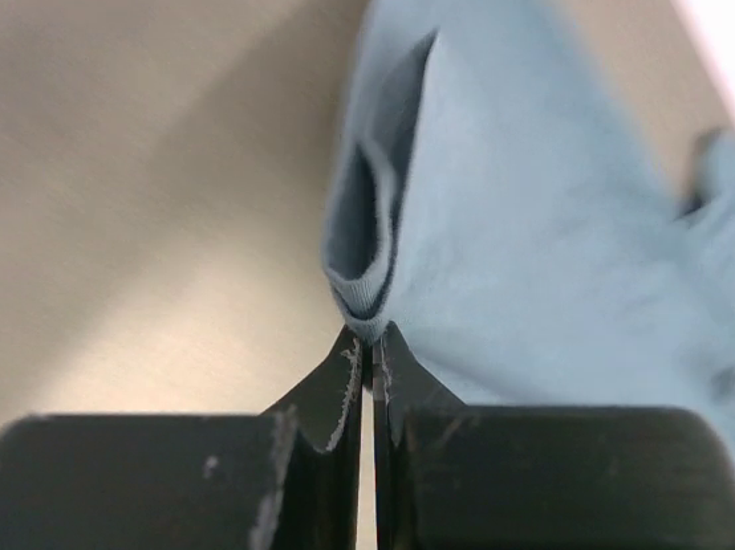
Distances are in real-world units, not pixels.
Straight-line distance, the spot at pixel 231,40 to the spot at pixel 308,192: three inches.
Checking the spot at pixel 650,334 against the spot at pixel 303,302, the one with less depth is the spot at pixel 303,302.
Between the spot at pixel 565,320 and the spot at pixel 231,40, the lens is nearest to the spot at pixel 231,40.
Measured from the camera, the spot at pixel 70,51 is nine inches away.
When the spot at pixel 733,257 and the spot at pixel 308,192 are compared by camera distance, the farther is the spot at pixel 733,257.
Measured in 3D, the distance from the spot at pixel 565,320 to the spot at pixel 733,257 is ten inches.
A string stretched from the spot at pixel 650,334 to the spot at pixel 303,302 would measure fourteen inches.
